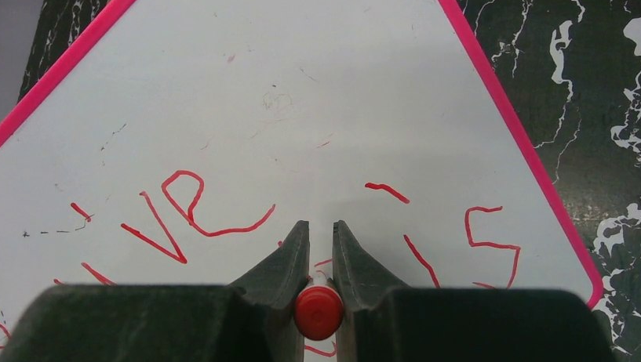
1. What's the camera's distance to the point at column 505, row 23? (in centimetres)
around 28.6 centimetres
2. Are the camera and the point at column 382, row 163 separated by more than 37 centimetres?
no
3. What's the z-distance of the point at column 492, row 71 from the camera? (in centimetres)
around 15.1 centimetres
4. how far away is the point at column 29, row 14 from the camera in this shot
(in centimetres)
around 63.4 centimetres
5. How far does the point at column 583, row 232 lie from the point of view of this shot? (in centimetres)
around 24.0 centimetres
